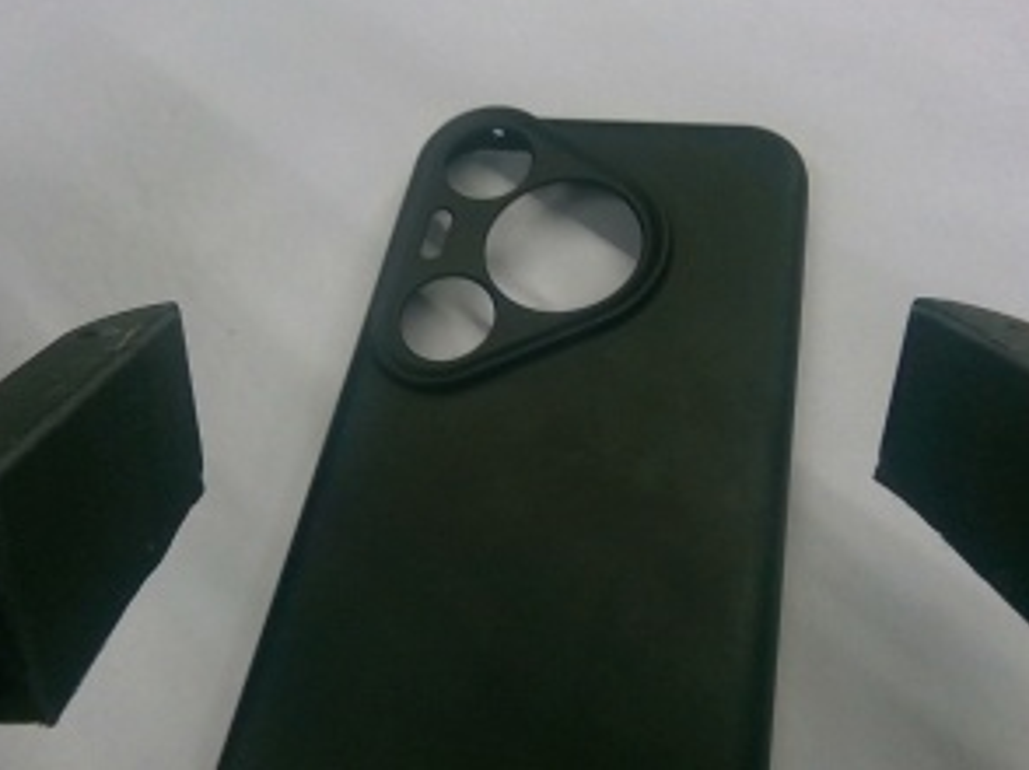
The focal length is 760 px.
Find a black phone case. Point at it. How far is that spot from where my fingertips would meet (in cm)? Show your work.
Where the fingertips would meet: at (545, 408), depth ≈ 11.2 cm
Black phone case: at (526, 610), depth ≈ 11.1 cm
Forward = object depth - fingertip depth = 11.1 - 11.2 = -0.1 cm
Right of the fingertips ≈ -0.3 cm
Down from the fingertips ≈ 3.0 cm
Total distance = sqrt(forward^2 + right^2 + down^2) = sqrt((-0.1)^2 + (-0.3)^2 + 3.0^2) = 3.0 cm
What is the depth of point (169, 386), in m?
0.073
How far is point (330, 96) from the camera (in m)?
0.187
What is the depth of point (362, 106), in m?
0.183
